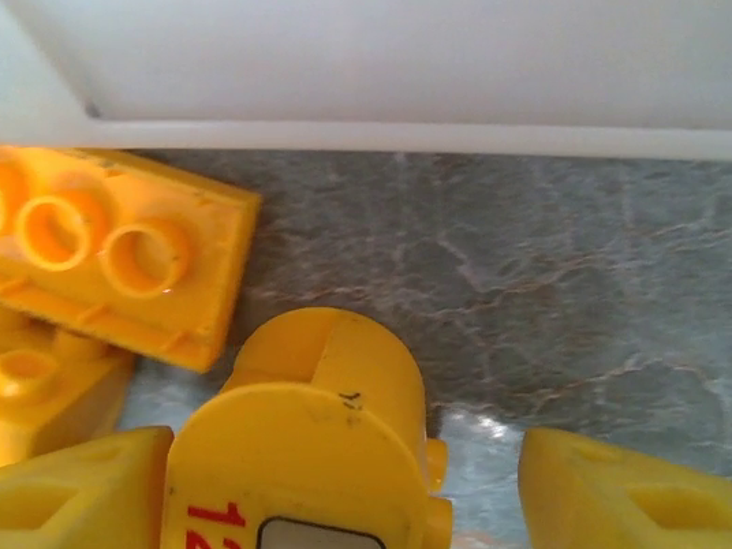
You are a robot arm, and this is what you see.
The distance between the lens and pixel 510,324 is 9.9 cm.
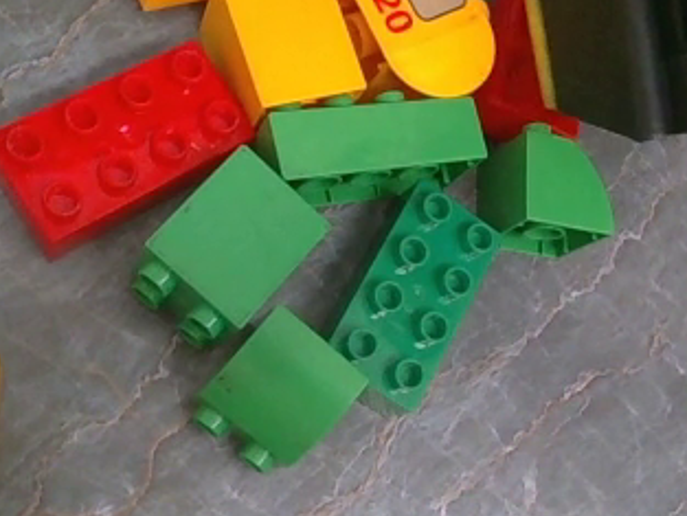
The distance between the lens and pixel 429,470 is 25.8 cm.
